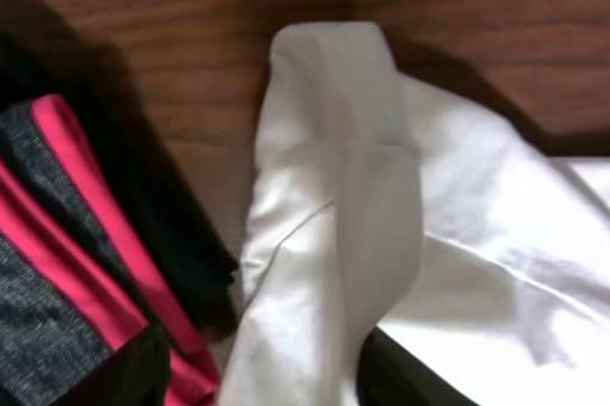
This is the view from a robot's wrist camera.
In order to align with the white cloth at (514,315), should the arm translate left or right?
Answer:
Easy: right.
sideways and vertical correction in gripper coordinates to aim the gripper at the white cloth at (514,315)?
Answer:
It's 10.0 centimeters right and 3.2 centimeters down in the gripper's frame.
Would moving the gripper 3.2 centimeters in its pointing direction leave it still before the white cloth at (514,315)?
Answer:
yes
